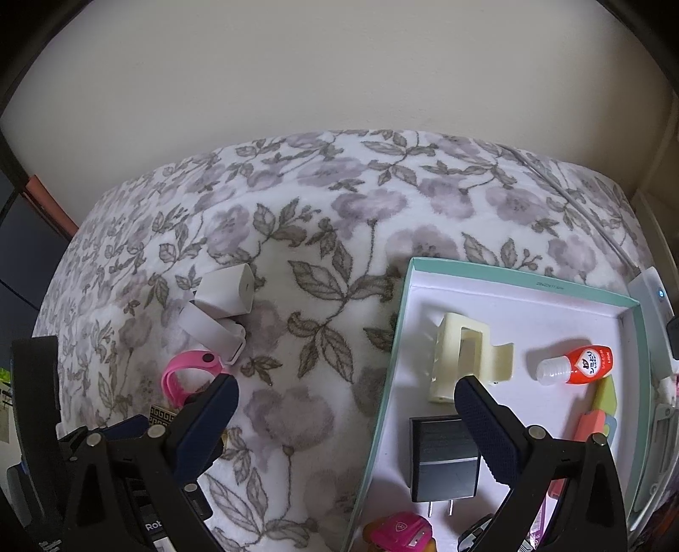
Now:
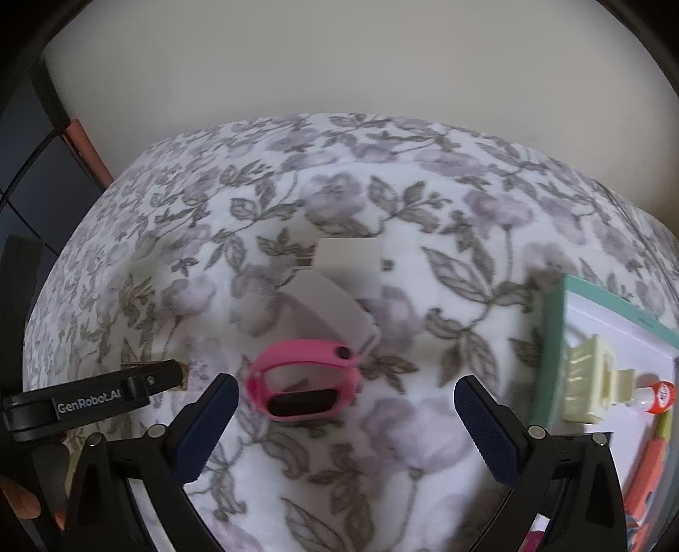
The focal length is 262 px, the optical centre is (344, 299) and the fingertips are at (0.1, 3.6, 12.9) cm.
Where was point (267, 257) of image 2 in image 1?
[182, 291]
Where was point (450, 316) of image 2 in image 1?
[308, 316]
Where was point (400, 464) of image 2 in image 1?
[276, 443]
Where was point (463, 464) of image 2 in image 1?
[325, 444]
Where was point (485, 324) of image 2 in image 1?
[340, 318]
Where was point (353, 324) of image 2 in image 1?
[216, 337]
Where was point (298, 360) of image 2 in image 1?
[180, 367]
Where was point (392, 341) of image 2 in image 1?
[262, 344]
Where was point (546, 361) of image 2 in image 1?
[394, 346]
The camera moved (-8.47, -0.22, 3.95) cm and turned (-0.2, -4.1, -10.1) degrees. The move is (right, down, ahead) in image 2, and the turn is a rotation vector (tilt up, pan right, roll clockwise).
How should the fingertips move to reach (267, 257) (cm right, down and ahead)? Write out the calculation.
Match in image 1: (182, 291)
Lens distortion: too large to triangulate
Estimated depth ≈ 20.6 cm
Right of the camera ≈ -6.3 cm
Down from the camera ≈ -3.4 cm
Offset = (right, down, depth) - fingertips = (-6.3, -3.4, 20.6) - (0.1, 3.6, 12.9) = (-6.4, -7.0, 7.7) cm
Between the fingers? no
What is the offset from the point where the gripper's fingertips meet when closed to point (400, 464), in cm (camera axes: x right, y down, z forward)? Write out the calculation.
Match in image 1: (276, 443)
Lens distortion: too large to triangulate
Estimated depth ≈ 12.3 cm
Right of the camera ≈ 3.2 cm
Down from the camera ≈ 9.3 cm
Offset = (right, down, depth) - fingertips = (3.2, 9.3, 12.3) - (0.1, 3.6, 12.9) = (3.1, 5.7, -0.6) cm
Between the fingers? no
